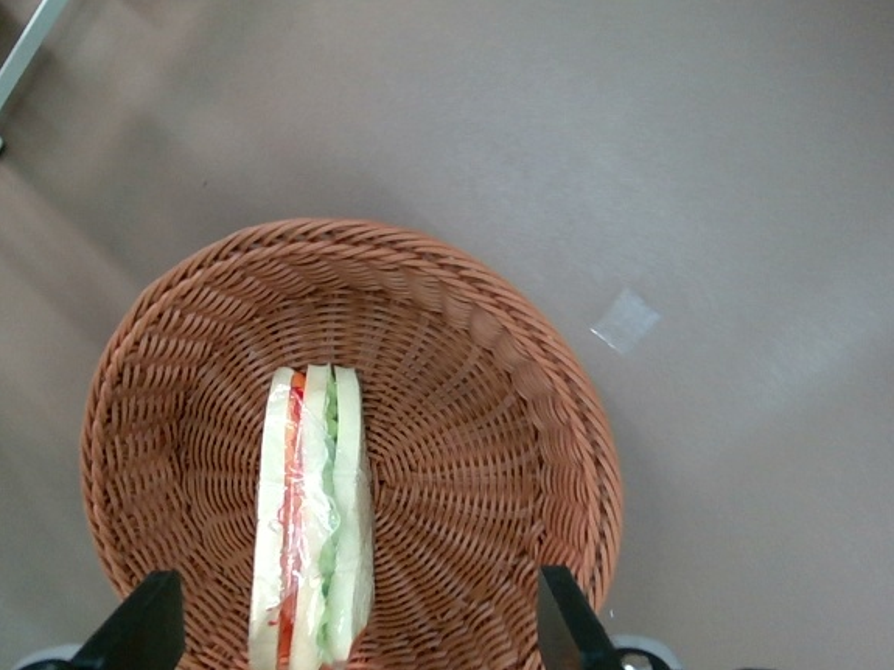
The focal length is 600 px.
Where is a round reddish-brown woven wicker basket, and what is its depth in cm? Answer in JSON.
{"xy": [521, 425], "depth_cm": 33.8}
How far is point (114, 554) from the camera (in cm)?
34.6
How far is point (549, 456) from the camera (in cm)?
32.1
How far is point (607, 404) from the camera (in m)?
0.341
